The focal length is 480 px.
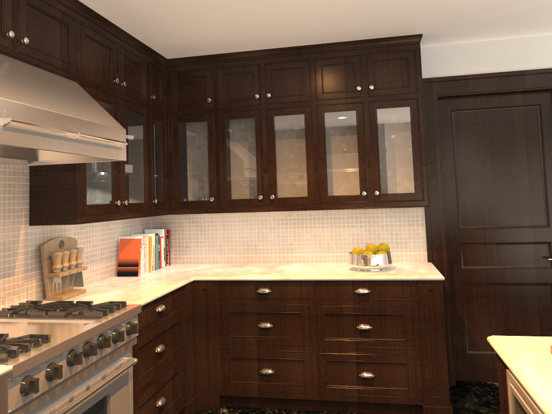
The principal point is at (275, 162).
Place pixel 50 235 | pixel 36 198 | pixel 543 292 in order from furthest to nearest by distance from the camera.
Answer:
pixel 543 292 > pixel 50 235 > pixel 36 198

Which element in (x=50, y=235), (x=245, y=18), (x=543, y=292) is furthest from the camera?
(x=543, y=292)

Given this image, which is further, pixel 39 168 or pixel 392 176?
pixel 392 176

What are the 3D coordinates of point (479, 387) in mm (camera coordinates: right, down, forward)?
(1495, 1655, 3497)

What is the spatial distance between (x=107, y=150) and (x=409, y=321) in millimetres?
2139

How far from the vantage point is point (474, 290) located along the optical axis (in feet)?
12.0

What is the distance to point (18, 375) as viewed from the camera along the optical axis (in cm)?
164

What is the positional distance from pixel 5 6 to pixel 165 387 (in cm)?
227

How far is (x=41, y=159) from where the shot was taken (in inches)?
104

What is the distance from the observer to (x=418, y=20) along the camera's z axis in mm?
3190

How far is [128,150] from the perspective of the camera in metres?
3.19

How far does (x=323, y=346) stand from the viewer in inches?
125

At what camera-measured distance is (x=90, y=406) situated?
2.10 m

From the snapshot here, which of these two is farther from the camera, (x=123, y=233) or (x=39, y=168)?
(x=123, y=233)

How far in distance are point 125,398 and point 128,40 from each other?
2216 millimetres

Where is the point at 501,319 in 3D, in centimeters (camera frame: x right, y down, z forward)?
(171, 120, 361)

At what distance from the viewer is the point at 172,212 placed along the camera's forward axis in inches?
148

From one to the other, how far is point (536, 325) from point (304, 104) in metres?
2.40

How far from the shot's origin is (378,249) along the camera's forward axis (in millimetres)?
3380

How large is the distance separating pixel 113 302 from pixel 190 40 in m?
1.88

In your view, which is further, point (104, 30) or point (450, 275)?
point (450, 275)

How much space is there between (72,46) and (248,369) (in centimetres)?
236

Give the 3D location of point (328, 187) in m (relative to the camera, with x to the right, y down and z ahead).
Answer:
(0.39, 0.19, 3.54)
